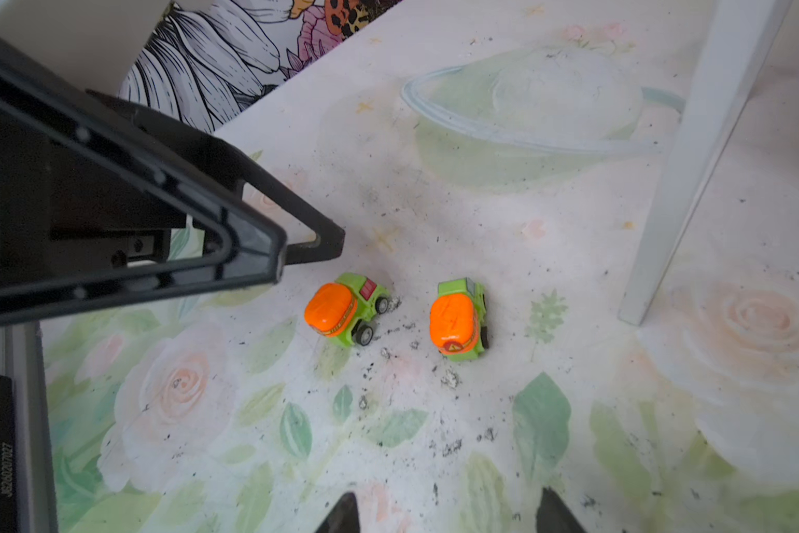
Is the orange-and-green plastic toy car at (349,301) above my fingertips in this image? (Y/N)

Y.

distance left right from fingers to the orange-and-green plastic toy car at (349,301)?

Should be 0.059 metres to the left.

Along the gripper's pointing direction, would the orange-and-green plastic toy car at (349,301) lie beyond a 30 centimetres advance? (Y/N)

N

